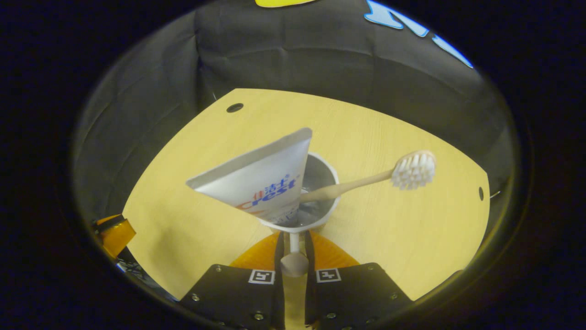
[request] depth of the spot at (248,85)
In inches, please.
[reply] 20
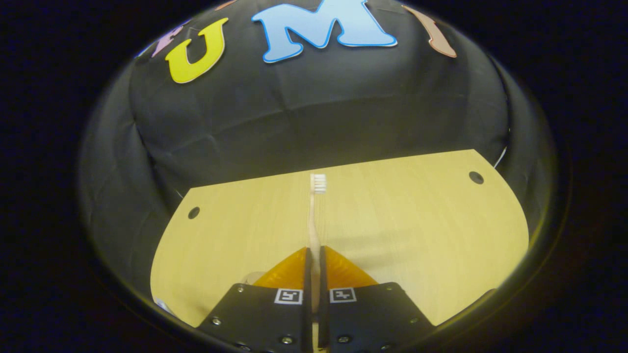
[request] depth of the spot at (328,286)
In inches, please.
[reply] 3
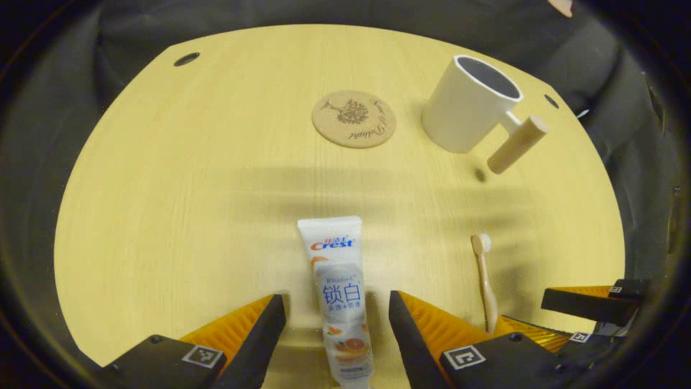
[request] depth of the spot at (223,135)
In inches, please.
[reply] 8
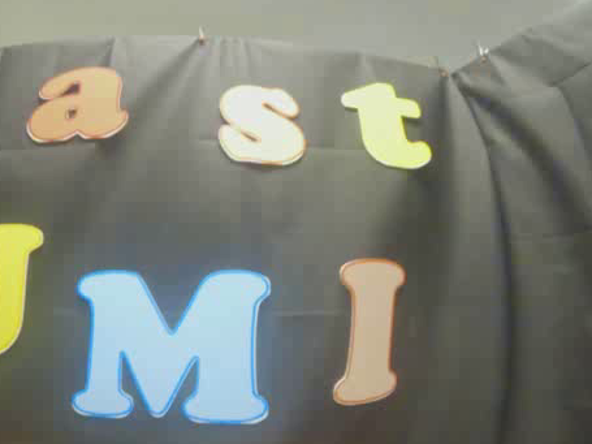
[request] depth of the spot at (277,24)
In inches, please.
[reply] 103
